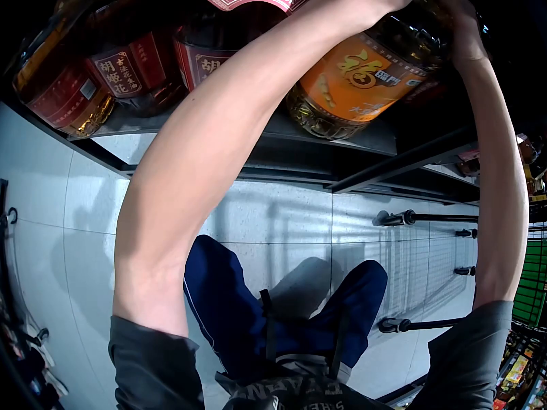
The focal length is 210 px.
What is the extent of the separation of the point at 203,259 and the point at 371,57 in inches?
19.06

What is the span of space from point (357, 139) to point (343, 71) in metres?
0.205

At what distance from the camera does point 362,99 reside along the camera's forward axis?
0.217 metres

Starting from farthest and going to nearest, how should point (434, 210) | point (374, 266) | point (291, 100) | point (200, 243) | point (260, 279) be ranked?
point (434, 210)
point (260, 279)
point (374, 266)
point (200, 243)
point (291, 100)

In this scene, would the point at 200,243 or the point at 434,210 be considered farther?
the point at 434,210

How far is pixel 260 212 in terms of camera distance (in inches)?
29.28

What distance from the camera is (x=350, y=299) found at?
0.504 m

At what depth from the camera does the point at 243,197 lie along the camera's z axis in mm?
742

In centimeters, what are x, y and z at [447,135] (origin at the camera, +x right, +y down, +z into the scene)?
(30.0, -12.6, 25.8)

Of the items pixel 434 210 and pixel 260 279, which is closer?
pixel 260 279

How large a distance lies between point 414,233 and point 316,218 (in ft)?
1.778

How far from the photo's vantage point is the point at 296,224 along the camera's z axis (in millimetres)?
766

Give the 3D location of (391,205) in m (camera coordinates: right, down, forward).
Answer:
(0.539, 0.001, 0.858)

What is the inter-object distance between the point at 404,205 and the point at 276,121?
2.781 ft

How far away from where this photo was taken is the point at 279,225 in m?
0.751

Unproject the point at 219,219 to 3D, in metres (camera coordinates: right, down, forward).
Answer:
(-0.187, 0.049, 0.712)

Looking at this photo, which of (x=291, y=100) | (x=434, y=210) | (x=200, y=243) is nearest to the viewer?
(x=291, y=100)

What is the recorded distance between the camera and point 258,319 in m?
0.446

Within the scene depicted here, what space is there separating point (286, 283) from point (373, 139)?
22.62 inches

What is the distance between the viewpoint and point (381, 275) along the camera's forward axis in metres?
0.539

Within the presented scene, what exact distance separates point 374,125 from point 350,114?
0.539ft

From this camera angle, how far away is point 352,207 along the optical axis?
0.817 meters
